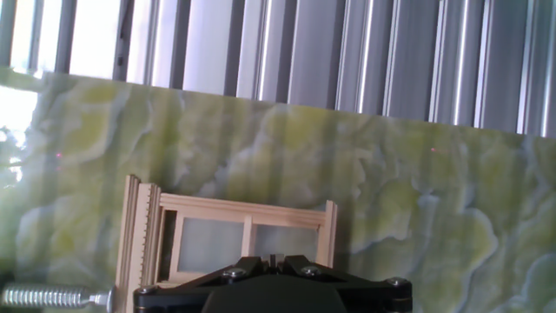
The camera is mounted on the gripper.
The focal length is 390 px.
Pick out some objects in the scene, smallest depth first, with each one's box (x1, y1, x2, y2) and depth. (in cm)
- metal spring bolt: [0, 283, 114, 313]; 25.4 cm
- wooden miniature cabinet: [116, 176, 337, 313]; 26.8 cm

